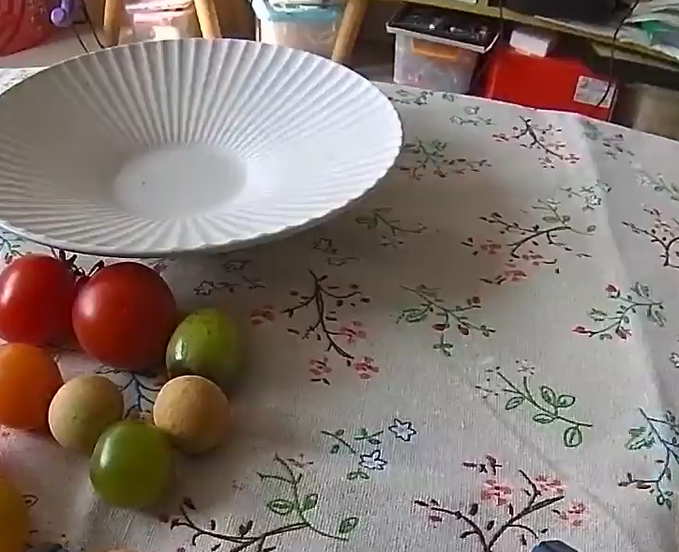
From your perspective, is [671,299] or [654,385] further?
[671,299]

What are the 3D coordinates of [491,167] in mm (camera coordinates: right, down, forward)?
(84, -61, 377)

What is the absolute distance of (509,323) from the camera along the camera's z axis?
0.280 m

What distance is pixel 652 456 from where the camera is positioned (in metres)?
0.225

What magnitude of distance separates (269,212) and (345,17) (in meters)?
0.985

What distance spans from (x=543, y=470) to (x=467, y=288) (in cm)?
9.6

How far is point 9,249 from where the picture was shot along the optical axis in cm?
28.6

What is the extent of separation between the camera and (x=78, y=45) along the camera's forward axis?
129.3 cm

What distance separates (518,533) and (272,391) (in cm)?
9.6

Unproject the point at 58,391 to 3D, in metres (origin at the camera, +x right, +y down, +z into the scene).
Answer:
(-0.090, 0.035, 0.209)

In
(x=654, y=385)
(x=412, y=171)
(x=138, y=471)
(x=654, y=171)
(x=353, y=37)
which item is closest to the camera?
(x=138, y=471)

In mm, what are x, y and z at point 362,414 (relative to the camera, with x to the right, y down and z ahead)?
(8, 47, 237)

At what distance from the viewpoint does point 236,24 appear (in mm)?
1273

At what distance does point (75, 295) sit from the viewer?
9.84 inches

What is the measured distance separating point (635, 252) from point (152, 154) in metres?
0.249

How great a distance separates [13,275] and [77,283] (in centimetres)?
2.5

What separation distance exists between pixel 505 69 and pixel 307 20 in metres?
0.357

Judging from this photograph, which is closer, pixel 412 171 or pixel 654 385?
pixel 654 385

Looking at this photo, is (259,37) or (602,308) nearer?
(602,308)

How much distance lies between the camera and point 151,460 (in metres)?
0.195

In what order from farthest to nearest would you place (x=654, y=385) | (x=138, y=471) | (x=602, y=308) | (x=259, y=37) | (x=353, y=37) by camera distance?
(x=259, y=37) > (x=353, y=37) > (x=602, y=308) > (x=654, y=385) > (x=138, y=471)

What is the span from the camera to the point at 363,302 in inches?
11.15

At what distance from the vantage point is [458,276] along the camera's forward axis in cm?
30.2
